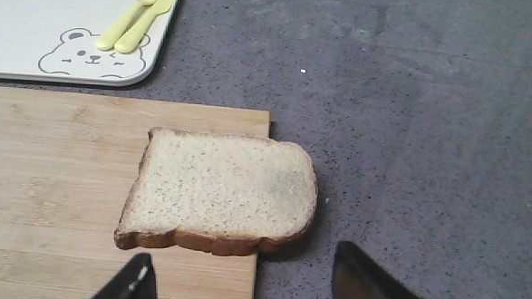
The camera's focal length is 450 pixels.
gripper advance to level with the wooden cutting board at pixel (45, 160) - 246 millimeters.
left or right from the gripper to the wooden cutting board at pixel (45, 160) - Left.
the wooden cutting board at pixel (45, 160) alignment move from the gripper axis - Left by 164 millimeters; down by 60 millimeters.
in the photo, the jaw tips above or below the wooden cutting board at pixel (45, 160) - Below.
